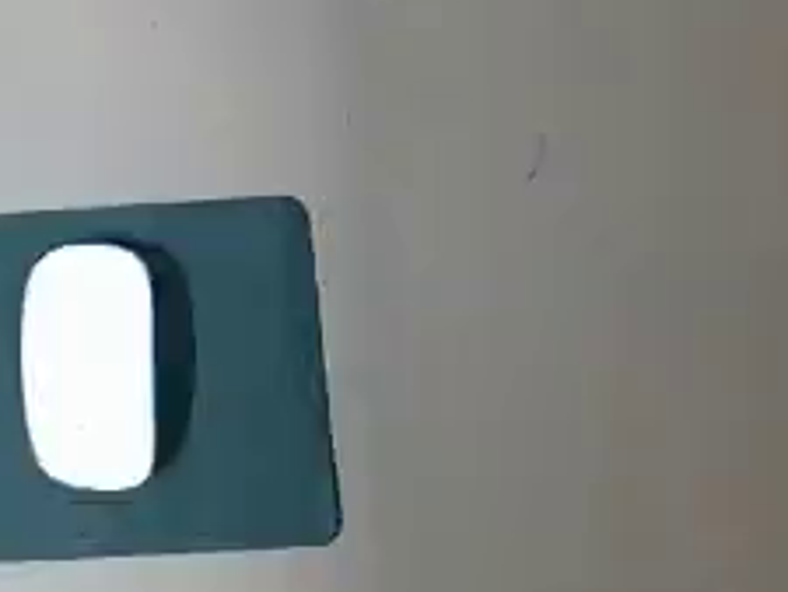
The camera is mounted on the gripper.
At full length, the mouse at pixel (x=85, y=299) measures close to 114 mm.
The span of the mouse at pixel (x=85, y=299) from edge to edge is 61 mm.
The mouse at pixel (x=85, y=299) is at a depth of 603 mm.
